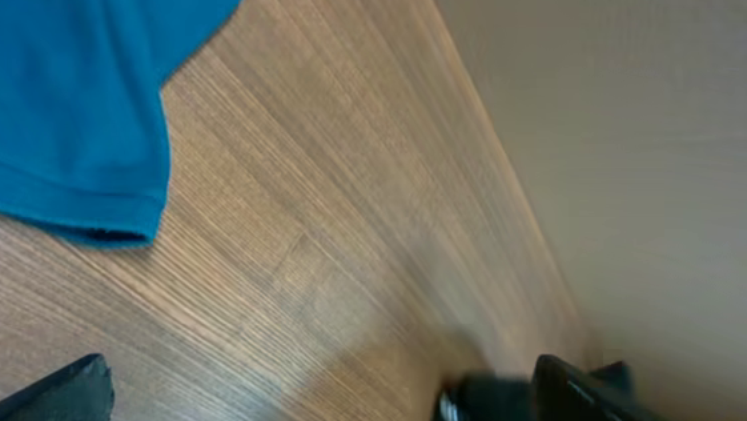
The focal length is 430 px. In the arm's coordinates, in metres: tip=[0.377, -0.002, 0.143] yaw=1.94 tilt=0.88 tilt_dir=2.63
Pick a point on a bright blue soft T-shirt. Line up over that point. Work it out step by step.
Bright blue soft T-shirt: at (37, 61)
Where the gripper would land: (101, 304)
Offset right in the picture ≈ -0.034 m
Offset up in the picture ≈ 0.105 m
Picture right, in the arm's axes = (cos(yaw), sin(yaw)) = (cos(1.94), sin(1.94)) = (-0.361, 0.933)
Picture up, in the arm's axes = (-sin(yaw), cos(yaw)) = (-0.933, -0.361)
Move = offset right × picture right + offset up × picture up = -0.034 × (-0.361, 0.933) + 0.105 × (-0.933, -0.361) = (-0.086, -0.070) m
New position = tip + move = (0.377, -0.002) + (-0.086, -0.070) = (0.291, -0.072) m
Length of the move = √((-0.086)² + (-0.070)²) = 0.111 m
Lined up before moving (within 0.02 m)? 0.111 ≥ 0.02, so no
